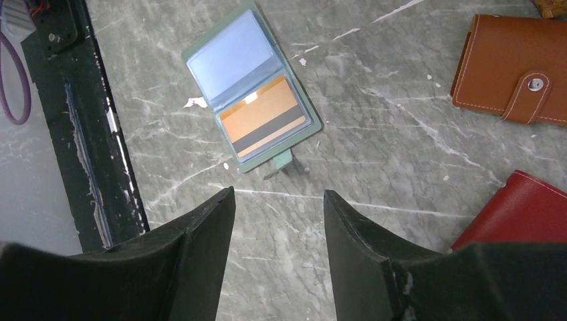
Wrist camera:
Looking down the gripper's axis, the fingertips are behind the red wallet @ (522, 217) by 3.1 cm.
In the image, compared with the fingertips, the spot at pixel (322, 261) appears lower.
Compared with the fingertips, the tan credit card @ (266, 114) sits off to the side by 1.8 cm left.
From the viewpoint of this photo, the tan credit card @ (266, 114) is 30.5 cm away.
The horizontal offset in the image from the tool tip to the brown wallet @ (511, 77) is 18.2 cm right.
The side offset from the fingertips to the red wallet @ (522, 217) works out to 19.2 cm right.
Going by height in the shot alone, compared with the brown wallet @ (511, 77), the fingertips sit lower.
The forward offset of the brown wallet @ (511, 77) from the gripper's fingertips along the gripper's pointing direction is 11.6 cm.
